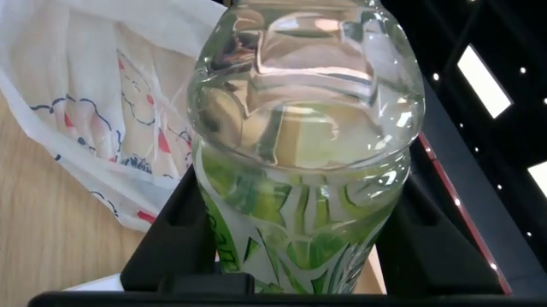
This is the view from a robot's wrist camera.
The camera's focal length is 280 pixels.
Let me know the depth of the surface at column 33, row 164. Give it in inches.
7.1 inches.
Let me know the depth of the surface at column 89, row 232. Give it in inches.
7.8 inches.
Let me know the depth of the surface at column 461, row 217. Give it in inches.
71.2 inches.
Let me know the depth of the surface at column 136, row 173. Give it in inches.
9.5 inches.
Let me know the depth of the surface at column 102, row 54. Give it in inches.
10.7 inches.
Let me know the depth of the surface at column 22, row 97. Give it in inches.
6.9 inches.
